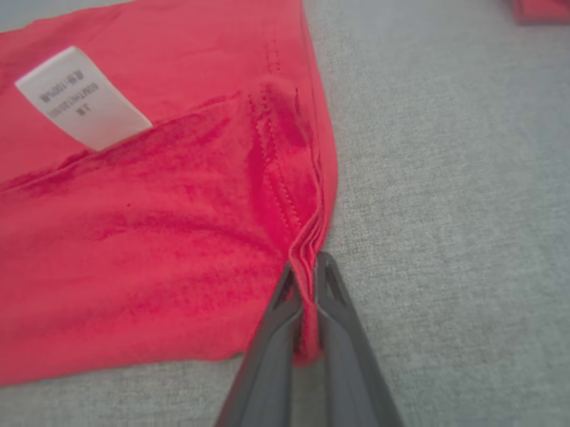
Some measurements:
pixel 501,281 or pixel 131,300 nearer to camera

Pretty sure it's pixel 501,281.

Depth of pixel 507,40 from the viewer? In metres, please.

That's 0.124 m.

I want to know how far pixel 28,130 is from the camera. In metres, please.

Estimated at 0.163 m.

